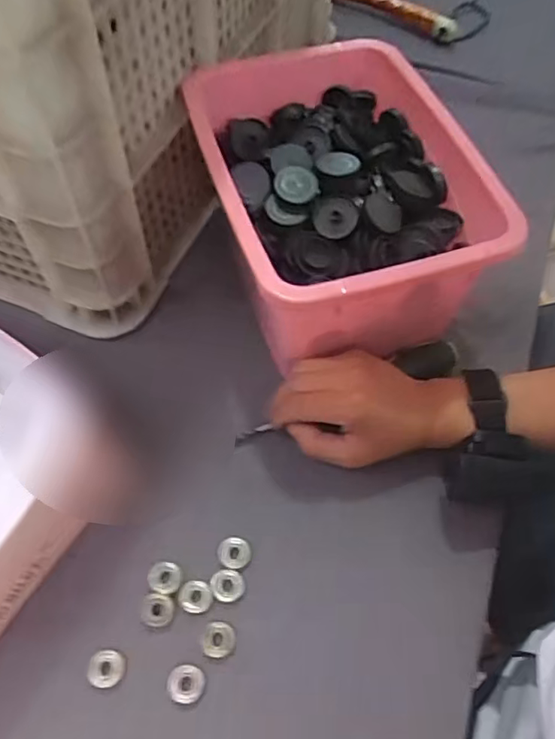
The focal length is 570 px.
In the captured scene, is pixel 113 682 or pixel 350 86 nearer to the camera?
pixel 113 682

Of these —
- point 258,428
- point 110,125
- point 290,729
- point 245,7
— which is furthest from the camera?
point 245,7

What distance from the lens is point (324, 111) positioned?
1.522 ft

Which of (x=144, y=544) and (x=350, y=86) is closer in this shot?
(x=144, y=544)

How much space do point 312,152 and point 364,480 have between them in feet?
0.83

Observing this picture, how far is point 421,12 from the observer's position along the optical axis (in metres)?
0.67

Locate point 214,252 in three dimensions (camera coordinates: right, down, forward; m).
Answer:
(-0.056, -0.105, 0.517)

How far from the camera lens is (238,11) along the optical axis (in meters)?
0.52

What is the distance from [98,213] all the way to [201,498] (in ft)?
0.73

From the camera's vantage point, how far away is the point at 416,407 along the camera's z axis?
41.4 centimetres

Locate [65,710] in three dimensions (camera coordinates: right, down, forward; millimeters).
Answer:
(-130, 209, 351)

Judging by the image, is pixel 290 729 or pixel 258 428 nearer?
pixel 290 729

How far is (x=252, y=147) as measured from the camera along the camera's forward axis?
482 mm

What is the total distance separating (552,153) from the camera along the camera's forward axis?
60.6 cm

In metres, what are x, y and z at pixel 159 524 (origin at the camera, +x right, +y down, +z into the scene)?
(-0.086, 0.113, 0.418)

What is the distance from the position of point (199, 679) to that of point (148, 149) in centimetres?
37.8

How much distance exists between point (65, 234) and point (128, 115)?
0.318 ft

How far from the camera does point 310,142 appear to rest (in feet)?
1.44

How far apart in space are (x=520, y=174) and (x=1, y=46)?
1.551 feet

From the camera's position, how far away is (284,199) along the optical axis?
0.42 m

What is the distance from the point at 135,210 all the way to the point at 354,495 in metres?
0.28

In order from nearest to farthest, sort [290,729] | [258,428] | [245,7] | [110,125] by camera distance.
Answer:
1. [290,729]
2. [110,125]
3. [258,428]
4. [245,7]

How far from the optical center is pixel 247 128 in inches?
18.62
